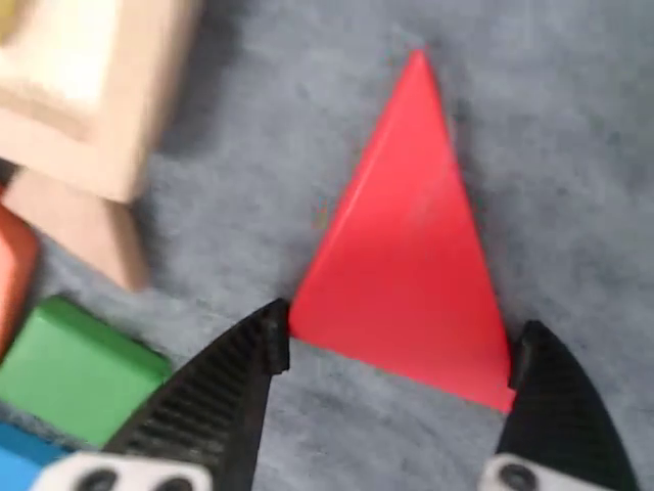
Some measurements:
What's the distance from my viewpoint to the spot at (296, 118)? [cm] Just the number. 10.1
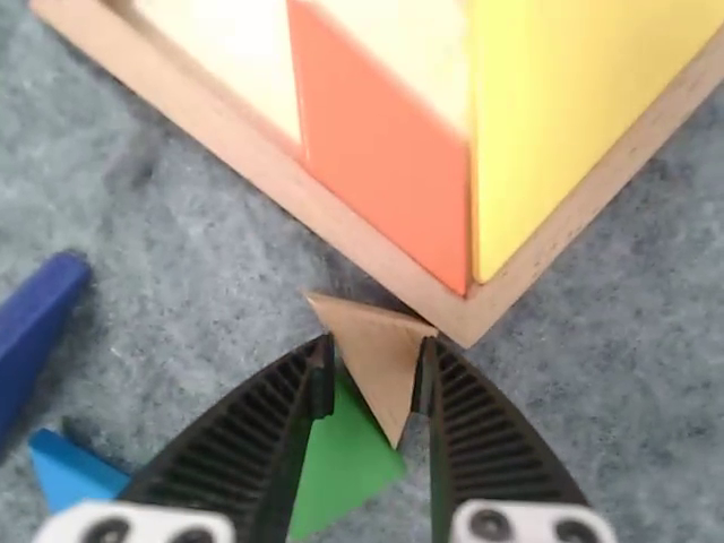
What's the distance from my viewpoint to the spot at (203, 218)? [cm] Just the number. 12.2
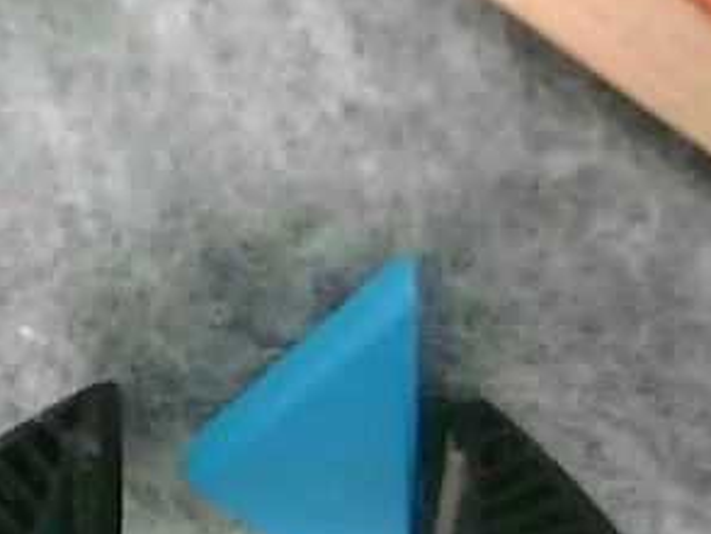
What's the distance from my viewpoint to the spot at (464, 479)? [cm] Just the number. 11.3
